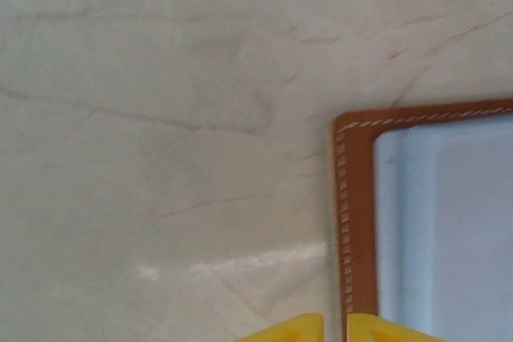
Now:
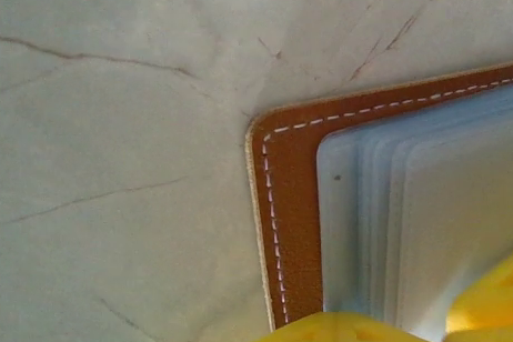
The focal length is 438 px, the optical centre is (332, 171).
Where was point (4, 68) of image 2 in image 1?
[166, 135]
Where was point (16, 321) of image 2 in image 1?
[168, 274]
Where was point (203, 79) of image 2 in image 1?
[266, 135]
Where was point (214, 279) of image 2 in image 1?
[282, 266]
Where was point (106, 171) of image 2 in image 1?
[213, 189]
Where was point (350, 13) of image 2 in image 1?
[361, 88]
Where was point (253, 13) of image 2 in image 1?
[293, 95]
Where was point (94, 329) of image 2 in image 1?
[209, 288]
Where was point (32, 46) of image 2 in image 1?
[177, 123]
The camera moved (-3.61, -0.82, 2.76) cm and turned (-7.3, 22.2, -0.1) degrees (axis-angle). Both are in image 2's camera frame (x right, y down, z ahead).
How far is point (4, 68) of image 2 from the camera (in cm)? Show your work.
In image 1: (166, 135)
Lens distortion: small
Without the rotation = (166, 135) rotated by (7.3, -22.2, 0.1) degrees = (-83, 58)
Shift in x = -83 − 4 = -87 px
Pixels from centre = -83 − 332 = -415 px
Depth = (focal length × move right − pixels from centre × move ahead) ÷ shift = (438 × (-3.61) − (-415) × 2.76) ÷ (-87) = (-1581.18 − (-1145.4)) ÷ (-87) = -435.78 ÷ (-87) = 5.0 cm
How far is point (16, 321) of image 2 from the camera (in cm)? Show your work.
In image 1: (168, 274)
Lens distortion: small
Without the rotation = (168, 274) rotated by (7.3, -22.2, 0.1) degrees = (-64, 235)
Shift in y = 235 − 321 = -86 px
Pixels from centre = 235 − 171 = 64 px
Depth = (focal length × move down − pixels from centre × move ahead) ÷ shift = (438 × (-0.82) − 64 × 2.76) ÷ (-86) = (-359.16 − 176.64) ÷ (-86) = -535.8 ÷ (-86) = 6.2 cm
